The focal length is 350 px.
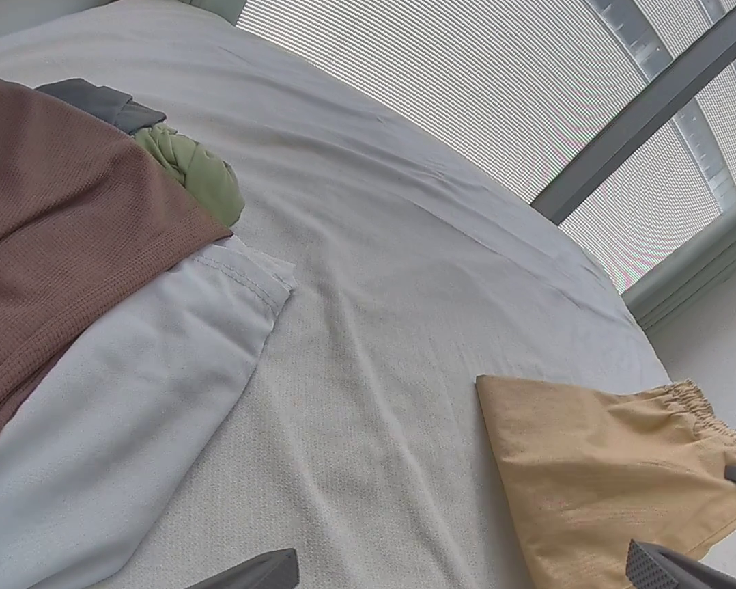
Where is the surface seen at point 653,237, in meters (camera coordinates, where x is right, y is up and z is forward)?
(1.369, 0.358, 1.411)

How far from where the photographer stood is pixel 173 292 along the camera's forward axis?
21.7 centimetres

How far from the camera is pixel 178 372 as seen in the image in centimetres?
19.4

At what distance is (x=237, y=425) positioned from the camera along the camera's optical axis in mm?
213

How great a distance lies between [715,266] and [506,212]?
1.46 metres

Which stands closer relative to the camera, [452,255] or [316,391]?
[316,391]

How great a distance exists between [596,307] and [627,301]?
1.02m

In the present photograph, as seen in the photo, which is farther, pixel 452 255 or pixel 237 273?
pixel 452 255

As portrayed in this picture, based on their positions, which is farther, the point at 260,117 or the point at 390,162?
the point at 390,162

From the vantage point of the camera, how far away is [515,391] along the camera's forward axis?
322 millimetres

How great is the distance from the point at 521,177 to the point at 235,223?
1.37 metres

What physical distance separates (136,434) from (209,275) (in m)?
0.11

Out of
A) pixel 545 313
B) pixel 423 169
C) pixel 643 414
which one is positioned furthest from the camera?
pixel 423 169

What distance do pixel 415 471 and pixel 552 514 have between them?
11.1cm

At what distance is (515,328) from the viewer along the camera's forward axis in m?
0.48

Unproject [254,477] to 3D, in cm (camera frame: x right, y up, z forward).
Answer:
(-7.2, -10.4, 19.3)

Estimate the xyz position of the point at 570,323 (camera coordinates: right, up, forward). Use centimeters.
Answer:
(40.4, -4.6, 63.6)

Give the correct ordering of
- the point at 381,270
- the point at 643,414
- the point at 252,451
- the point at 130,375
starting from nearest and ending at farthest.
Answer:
the point at 130,375
the point at 252,451
the point at 643,414
the point at 381,270

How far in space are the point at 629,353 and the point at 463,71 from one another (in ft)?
3.52

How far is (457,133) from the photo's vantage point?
4.221 feet

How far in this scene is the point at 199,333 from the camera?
214 millimetres

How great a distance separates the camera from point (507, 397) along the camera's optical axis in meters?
0.32

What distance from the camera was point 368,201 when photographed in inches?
19.99
